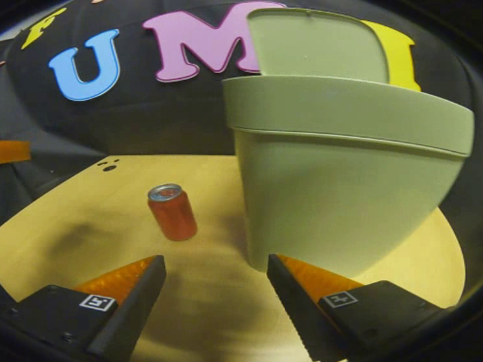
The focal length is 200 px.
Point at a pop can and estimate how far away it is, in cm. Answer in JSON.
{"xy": [172, 212], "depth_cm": 33.5}
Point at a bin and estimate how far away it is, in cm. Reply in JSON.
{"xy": [342, 173], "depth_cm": 13.2}
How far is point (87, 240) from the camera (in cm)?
40.8
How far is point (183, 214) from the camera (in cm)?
34.7
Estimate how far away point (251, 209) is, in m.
0.199
